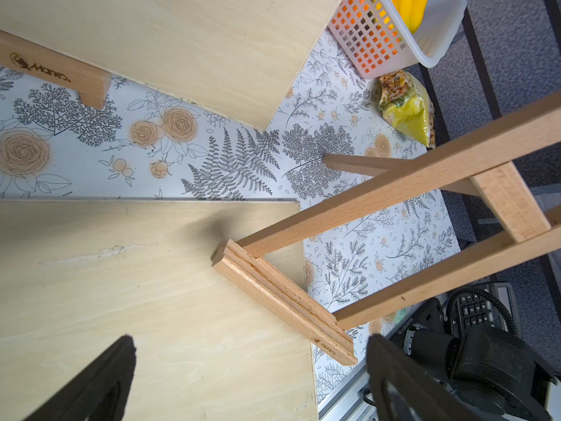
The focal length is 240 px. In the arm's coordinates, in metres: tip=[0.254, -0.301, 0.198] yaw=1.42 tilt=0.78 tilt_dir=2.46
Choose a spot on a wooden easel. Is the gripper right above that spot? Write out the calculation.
Wooden easel: at (471, 166)
Where the gripper would land: (174, 292)
Offset right in the image ≈ 0.129 m
Offset up in the image ≈ 0.080 m
Image right, in the arm's axes = (cos(yaw), sin(yaw)) = (cos(1.42), sin(1.42)) = (0.150, 0.989)
Image up, in the arm's axes = (-sin(yaw), cos(yaw)) = (-0.989, 0.150)
Move = offset right × image right + offset up × image up = 0.129 × (0.150, 0.989) + 0.080 × (-0.989, 0.150) = (-0.060, 0.140) m
Goal = tip + move = (0.254, -0.301) + (-0.060, 0.140) = (0.194, -0.161) m
Distance to move = √((-0.060)² + 0.140²) = 0.152 m
Lined up (within 0.02 m)? 0.152 ≥ 0.02, so no
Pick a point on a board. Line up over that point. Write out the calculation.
Board: at (34, 279)
Where the gripper would land: (174, 292)
Offset right in the image ≈ -0.117 m
Offset up in the image ≈ 0.017 m
Image right, in the arm's axes = (cos(yaw), sin(yaw)) = (cos(1.42), sin(1.42)) = (0.150, 0.989)
Image up, in the arm's axes = (-sin(yaw), cos(yaw)) = (-0.989, 0.150)
Move = offset right × image right + offset up × image up = -0.117 × (0.150, 0.989) + 0.017 × (-0.989, 0.150) = (-0.034, -0.113) m
Goal = tip + move = (0.254, -0.301) + (-0.034, -0.113) = (0.220, -0.414) m
Distance to move = √((-0.034)² + (-0.113)²) = 0.118 m
Lined up before the move (within 0.02 m)? 0.118 ≥ 0.02, so no
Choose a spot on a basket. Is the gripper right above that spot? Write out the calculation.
Basket: at (372, 34)
Where the gripper would land: (174, 292)
Offset right in the image ≈ 0.264 m
Offset up in the image ≈ 0.345 m
Image right, in the arm's axes = (cos(yaw), sin(yaw)) = (cos(1.42), sin(1.42)) = (0.150, 0.989)
Image up, in the arm's axes = (-sin(yaw), cos(yaw)) = (-0.989, 0.150)
Move = offset right × image right + offset up × image up = 0.264 × (0.150, 0.989) + 0.345 × (-0.989, 0.150) = (-0.302, 0.313) m
Goal = tip + move = (0.254, -0.301) + (-0.302, 0.313) = (-0.048, 0.012) m
Distance to move = √((-0.302)² + 0.313²) = 0.435 m
Lined up (within 0.02 m)? 0.435 ≥ 0.02, so no
